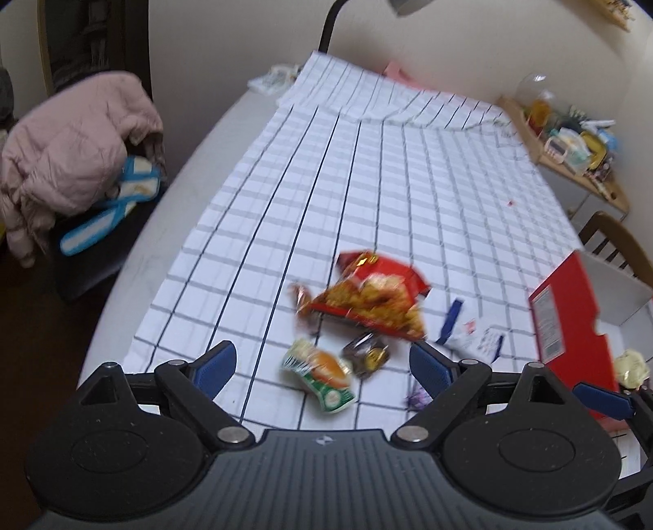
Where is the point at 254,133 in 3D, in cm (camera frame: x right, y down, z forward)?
(-12.1, -24.3, 48.8)

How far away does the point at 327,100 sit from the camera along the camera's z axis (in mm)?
616

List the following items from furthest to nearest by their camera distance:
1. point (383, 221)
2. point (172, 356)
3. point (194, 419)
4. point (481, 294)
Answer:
point (383, 221) > point (481, 294) > point (172, 356) > point (194, 419)

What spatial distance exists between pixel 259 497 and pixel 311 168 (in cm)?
44.8

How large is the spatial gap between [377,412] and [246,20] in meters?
1.058

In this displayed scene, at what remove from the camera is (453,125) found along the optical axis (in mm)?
679

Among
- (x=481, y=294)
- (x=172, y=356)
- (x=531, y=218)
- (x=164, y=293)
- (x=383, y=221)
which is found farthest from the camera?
(x=531, y=218)

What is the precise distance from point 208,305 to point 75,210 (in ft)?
2.115

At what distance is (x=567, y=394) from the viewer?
0.209 ft

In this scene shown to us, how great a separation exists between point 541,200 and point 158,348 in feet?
2.492

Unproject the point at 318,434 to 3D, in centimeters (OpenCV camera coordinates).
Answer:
(-0.1, 3.5, 6.0)

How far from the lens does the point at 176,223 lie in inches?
13.29

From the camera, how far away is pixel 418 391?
0.849 feet

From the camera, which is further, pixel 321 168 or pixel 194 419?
pixel 321 168

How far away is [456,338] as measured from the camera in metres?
0.288

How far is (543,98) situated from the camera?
63.3cm

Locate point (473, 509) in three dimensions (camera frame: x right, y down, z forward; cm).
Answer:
(2.6, 4.1, 3.6)

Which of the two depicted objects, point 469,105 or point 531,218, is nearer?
point 531,218

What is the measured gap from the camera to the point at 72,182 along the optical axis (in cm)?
53.5

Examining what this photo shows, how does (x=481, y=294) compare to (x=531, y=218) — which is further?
(x=531, y=218)

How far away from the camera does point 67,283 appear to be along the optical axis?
0.561 meters

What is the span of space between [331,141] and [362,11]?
59.3 cm

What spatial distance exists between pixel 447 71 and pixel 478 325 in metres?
0.910
